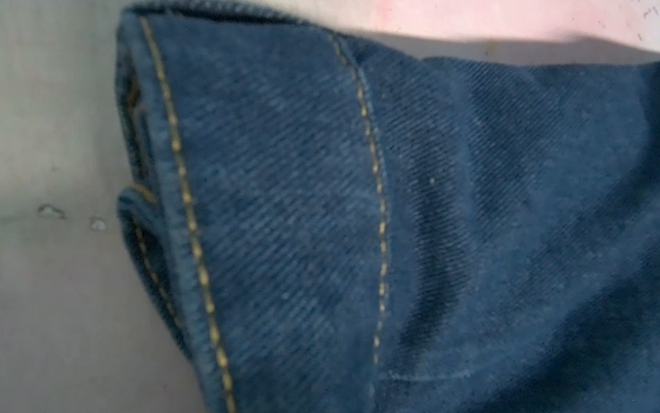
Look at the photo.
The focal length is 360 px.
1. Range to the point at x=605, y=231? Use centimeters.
About 13.5cm
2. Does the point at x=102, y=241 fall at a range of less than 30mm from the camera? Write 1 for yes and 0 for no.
0
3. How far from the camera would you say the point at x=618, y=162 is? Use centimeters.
About 14.9cm
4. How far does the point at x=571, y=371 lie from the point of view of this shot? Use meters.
About 0.120m
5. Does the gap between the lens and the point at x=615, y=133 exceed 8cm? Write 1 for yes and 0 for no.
1
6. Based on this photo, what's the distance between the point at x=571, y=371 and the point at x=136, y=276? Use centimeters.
About 13.4cm
